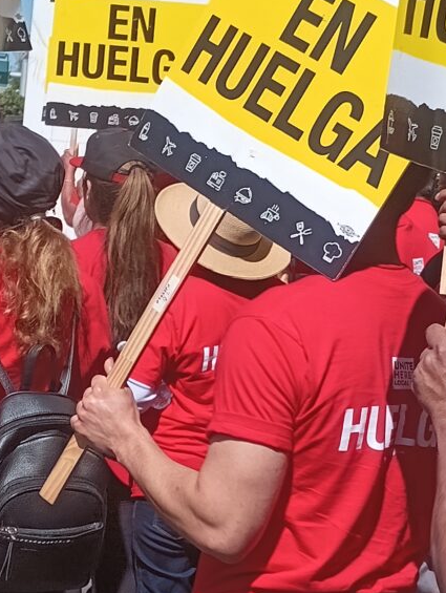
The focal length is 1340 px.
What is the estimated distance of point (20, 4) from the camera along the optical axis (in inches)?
213

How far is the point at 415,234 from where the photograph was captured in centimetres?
486

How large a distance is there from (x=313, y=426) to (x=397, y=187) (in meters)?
0.52

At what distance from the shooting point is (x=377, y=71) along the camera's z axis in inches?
105

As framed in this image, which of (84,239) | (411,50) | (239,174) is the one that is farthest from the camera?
(84,239)

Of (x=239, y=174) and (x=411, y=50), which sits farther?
(x=239, y=174)

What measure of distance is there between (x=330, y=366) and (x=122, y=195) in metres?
2.05

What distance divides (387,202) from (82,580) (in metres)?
1.14

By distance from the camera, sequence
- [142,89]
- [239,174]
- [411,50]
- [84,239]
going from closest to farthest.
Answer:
[411,50] → [239,174] → [84,239] → [142,89]

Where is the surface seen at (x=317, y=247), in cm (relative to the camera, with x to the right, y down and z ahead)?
(18, -10, 261)

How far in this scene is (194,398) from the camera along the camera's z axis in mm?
4094

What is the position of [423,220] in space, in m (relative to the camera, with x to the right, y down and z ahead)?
(0.79, -0.30, 5.31)

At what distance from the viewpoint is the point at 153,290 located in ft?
14.1

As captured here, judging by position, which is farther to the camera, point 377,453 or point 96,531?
point 96,531

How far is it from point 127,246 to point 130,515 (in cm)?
100

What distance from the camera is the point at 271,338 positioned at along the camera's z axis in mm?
2454

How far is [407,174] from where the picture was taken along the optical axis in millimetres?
2631

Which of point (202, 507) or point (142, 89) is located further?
point (142, 89)

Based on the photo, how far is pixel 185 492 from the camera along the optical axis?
2.50m

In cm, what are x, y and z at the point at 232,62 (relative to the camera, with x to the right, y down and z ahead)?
(2, -49, 283)

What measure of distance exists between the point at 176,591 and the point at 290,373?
201 cm

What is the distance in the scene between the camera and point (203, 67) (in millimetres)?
2878

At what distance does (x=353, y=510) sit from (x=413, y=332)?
36 cm
